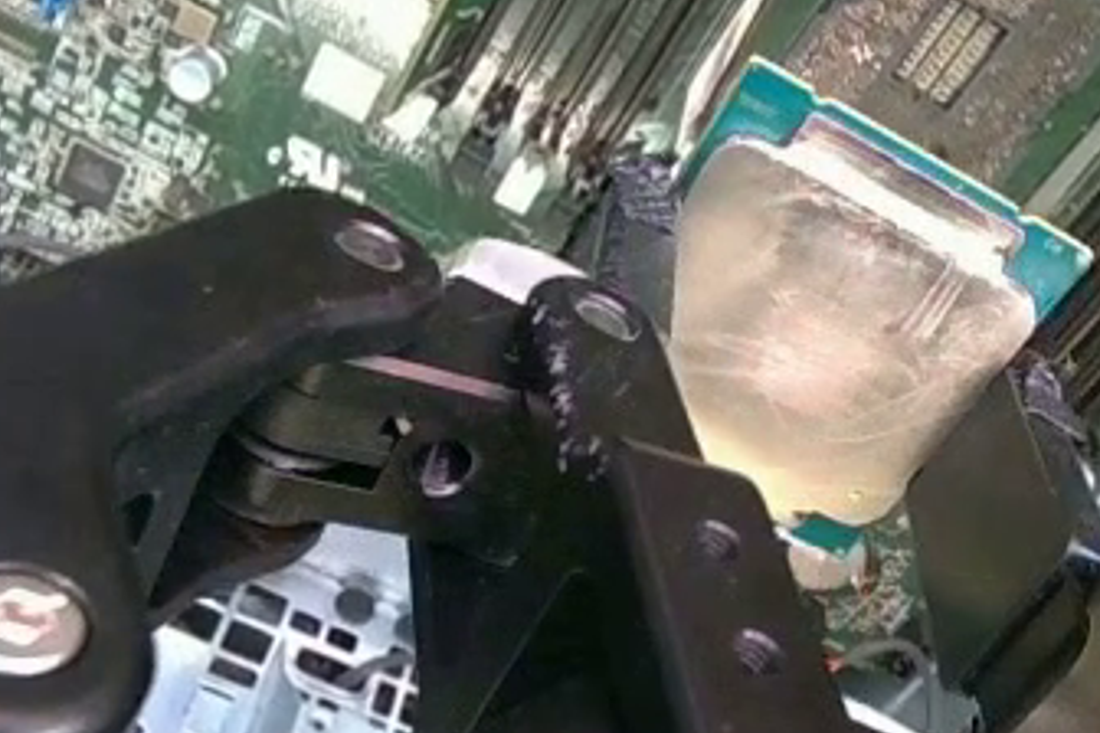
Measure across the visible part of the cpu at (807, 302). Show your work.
Actual span ≈ 4.1 cm
Edges: (679, 220), (968, 406)
Apparent span = √((968 - 679)² + (406 - 220)²) = 344 px
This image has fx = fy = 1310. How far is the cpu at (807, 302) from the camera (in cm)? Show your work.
Depth = focal length · actual span / apparent span = 1310 · 4.1 / 344 = 15.6 cm
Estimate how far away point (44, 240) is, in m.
0.267
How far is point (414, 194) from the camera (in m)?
0.265
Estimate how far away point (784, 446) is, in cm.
15.5
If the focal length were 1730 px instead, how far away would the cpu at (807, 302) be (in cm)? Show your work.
Depth = focal length · actual span / apparent span = 1730 · 4.1 / 344 = 20.6 cm
